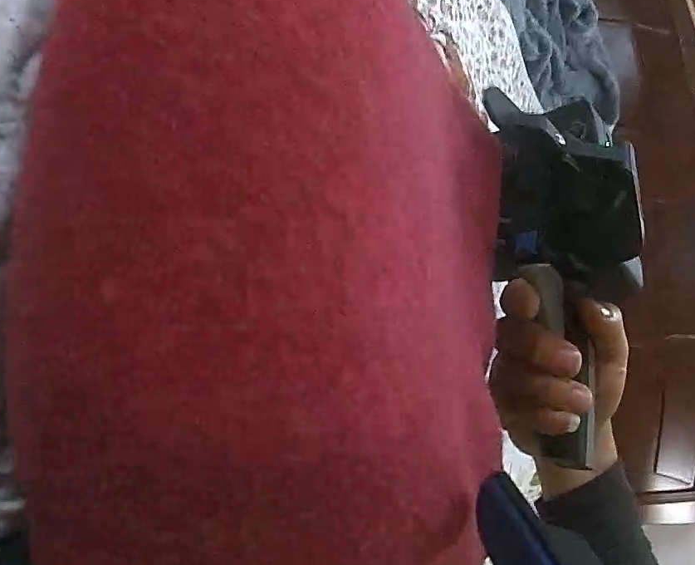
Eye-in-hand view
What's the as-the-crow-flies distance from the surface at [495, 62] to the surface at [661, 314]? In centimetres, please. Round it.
About 90 centimetres apart.
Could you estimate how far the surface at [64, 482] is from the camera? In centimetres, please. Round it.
Close to 7 centimetres.
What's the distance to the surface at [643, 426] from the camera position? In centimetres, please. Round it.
Maybe 107 centimetres.
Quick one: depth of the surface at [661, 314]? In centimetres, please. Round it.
Its depth is about 108 centimetres.
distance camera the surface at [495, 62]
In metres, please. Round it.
Maybe 0.50 metres.
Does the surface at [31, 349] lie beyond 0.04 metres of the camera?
yes
